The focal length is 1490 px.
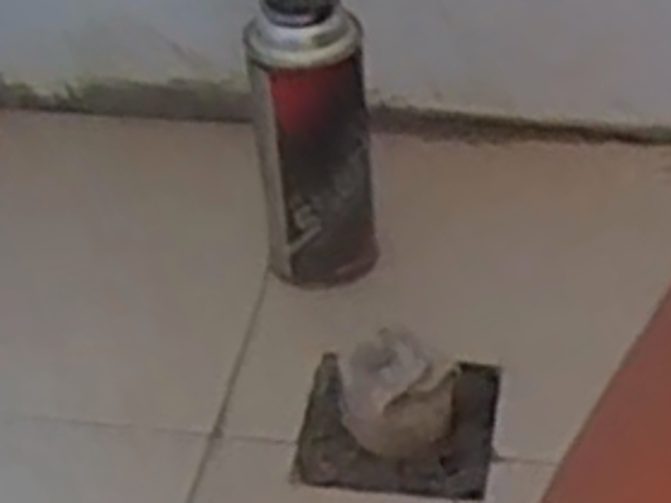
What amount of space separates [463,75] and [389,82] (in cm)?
5.1

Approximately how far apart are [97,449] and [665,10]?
0.464 metres

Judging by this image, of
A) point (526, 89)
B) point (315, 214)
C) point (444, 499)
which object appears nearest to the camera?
point (444, 499)

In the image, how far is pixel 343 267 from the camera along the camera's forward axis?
890 millimetres

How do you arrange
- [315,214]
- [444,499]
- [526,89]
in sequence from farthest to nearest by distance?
[526,89] → [315,214] → [444,499]

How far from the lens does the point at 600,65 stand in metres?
0.990

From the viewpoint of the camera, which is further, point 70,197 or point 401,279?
point 70,197

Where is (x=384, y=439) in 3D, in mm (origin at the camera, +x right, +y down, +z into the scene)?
(26, 97, 772)

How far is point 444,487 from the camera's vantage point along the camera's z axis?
2.508 feet

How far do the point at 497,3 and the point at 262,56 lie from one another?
0.666ft

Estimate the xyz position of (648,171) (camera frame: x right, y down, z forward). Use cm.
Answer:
(19.6, -5.0, 92.4)

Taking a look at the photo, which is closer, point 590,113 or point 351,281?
point 351,281

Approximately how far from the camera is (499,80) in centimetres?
97.2

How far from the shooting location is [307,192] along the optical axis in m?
0.830

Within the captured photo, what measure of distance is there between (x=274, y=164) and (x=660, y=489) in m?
0.552

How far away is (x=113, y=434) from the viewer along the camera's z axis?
0.811 meters

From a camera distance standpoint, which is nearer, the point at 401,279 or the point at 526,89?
the point at 401,279

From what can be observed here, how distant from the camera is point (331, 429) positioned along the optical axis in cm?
79.1

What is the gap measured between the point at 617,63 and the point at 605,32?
1.14 inches

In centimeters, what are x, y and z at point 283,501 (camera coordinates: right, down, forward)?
(-2.6, 12.5, 74.9)

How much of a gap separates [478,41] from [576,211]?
0.416ft

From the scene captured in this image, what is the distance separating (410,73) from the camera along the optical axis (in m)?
0.941

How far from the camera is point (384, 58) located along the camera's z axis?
92.3 cm
